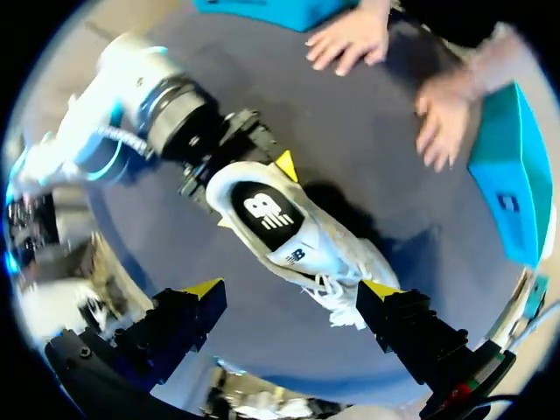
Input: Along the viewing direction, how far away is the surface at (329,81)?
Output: 0.228 m
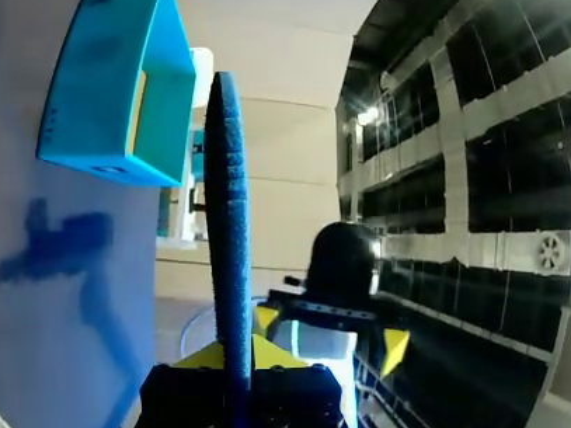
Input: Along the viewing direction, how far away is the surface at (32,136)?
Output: 0.268 m
